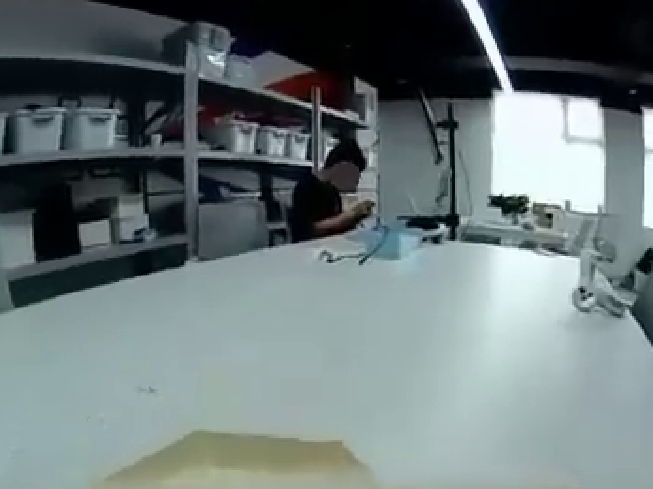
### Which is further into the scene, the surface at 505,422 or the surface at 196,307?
surface at 196,307

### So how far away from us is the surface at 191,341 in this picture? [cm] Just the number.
53.6

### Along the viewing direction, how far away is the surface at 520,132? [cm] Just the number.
482.8

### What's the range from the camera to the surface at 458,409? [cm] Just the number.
35.8

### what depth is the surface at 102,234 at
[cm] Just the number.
217.0

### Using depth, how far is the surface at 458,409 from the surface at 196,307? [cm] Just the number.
51.9

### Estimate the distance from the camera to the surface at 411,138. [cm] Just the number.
520.2

